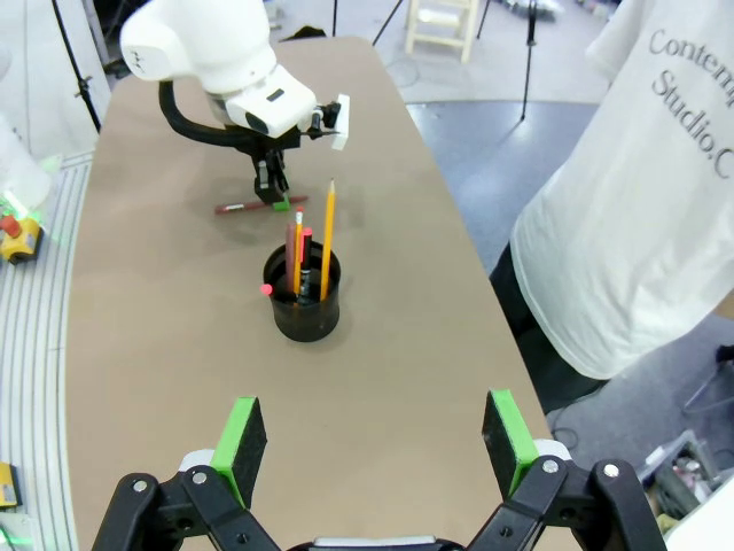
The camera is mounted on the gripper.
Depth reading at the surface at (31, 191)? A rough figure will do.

70 cm

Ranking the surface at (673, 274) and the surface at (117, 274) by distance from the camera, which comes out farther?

the surface at (117, 274)

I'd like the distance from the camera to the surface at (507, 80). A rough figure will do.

247 cm

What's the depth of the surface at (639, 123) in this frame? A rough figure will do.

39 cm

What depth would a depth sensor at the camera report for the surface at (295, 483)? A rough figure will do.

42 cm

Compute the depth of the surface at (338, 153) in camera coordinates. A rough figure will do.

66 cm

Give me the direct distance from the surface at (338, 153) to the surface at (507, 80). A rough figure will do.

236 cm

